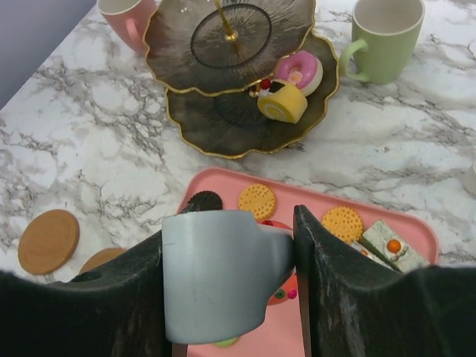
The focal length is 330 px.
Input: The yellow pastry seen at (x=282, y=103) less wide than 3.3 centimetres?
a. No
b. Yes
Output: a
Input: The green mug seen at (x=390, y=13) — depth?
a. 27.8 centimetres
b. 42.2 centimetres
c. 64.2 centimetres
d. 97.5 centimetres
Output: b
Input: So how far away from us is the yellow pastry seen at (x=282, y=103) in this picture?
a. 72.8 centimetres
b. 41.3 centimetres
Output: b
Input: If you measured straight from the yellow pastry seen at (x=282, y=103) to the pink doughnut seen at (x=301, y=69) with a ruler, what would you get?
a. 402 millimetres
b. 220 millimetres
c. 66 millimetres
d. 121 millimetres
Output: c
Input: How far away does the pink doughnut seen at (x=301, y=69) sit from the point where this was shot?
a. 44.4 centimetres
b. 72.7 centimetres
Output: a
